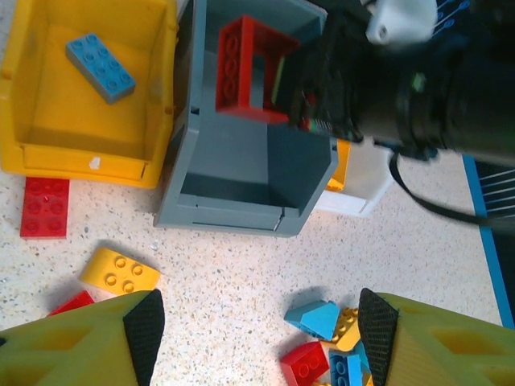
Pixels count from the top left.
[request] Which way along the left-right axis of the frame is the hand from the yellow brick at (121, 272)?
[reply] right
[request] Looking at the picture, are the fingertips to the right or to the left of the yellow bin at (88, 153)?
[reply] right
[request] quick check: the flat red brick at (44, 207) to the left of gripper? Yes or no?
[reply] Yes.
